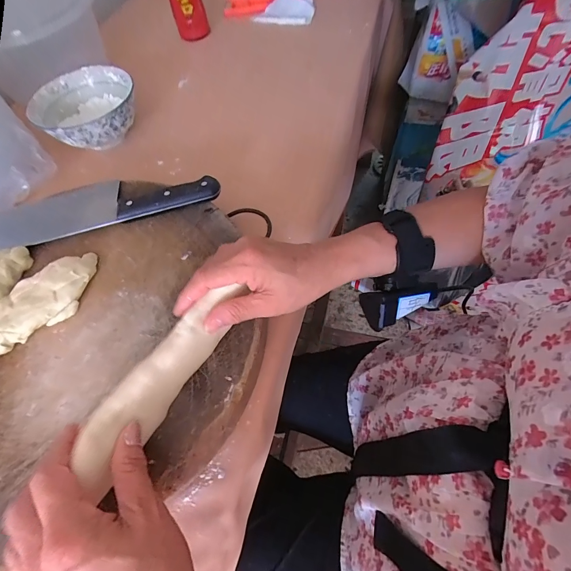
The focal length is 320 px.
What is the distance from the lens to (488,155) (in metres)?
0.615

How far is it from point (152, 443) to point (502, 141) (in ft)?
2.403

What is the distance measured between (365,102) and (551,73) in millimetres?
307

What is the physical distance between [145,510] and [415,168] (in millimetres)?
969

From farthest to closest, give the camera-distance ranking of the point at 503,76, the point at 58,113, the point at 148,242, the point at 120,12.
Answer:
the point at 120,12 > the point at 503,76 > the point at 58,113 > the point at 148,242

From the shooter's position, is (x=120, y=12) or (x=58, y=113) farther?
(x=120, y=12)

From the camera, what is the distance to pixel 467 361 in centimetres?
28.2

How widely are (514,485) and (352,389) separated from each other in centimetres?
25.9

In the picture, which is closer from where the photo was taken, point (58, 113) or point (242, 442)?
point (242, 442)

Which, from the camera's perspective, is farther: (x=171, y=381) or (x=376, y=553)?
(x=376, y=553)

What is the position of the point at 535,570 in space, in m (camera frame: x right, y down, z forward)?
(0.121, 0.138, 0.155)

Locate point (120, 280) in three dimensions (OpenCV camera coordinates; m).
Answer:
(-0.165, -0.005, 0.323)

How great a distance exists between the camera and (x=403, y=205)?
1.028 m

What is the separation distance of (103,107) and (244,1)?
1.255ft

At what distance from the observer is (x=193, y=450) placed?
24.3 cm

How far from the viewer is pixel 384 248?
280mm

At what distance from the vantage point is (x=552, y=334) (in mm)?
201

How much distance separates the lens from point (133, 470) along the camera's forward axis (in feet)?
0.657

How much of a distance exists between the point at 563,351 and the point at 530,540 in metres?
0.103

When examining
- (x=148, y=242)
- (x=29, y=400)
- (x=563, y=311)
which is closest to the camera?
(x=563, y=311)

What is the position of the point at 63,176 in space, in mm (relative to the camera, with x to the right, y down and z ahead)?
(-323, -159, 469)

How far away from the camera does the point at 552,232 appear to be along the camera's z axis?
0.758ft

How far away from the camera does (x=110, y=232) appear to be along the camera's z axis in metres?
0.355
